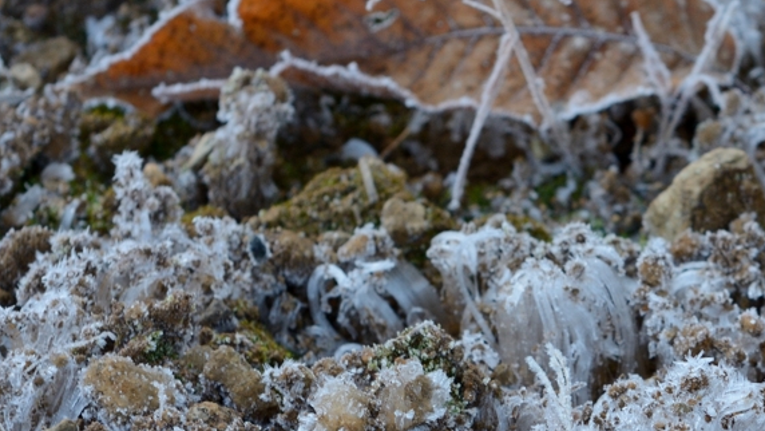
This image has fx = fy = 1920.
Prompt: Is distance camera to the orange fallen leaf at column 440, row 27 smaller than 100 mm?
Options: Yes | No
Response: No

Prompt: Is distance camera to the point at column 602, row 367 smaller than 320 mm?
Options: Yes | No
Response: Yes

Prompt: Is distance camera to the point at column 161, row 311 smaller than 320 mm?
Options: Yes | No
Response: Yes

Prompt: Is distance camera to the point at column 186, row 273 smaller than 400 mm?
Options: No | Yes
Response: Yes

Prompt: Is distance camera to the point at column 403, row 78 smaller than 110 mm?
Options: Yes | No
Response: No

